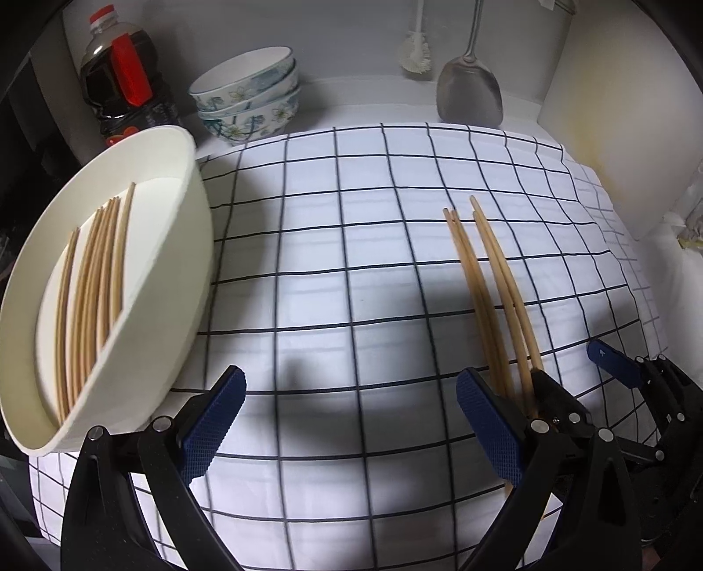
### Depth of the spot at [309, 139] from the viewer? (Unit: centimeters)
~23.1 cm

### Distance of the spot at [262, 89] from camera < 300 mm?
yes

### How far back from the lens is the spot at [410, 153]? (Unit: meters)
~0.229 m

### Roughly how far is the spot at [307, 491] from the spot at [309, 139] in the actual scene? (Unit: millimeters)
~284 mm

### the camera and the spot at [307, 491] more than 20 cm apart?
no

